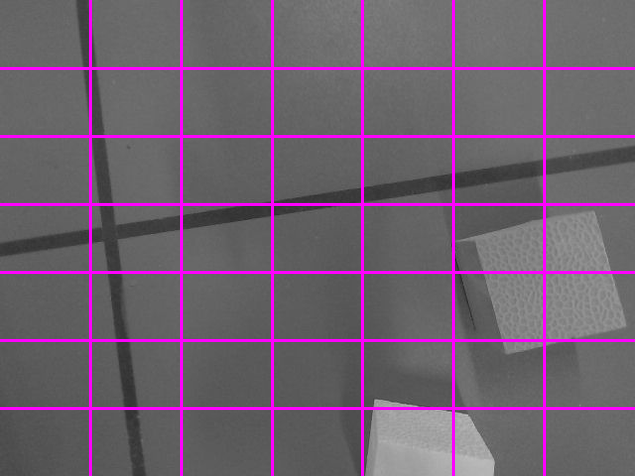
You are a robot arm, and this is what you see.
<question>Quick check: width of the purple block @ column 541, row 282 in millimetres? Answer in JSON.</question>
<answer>{"result_mm": 77}</answer>
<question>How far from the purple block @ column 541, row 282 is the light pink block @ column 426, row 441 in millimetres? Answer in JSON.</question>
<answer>{"result_mm": 103}</answer>
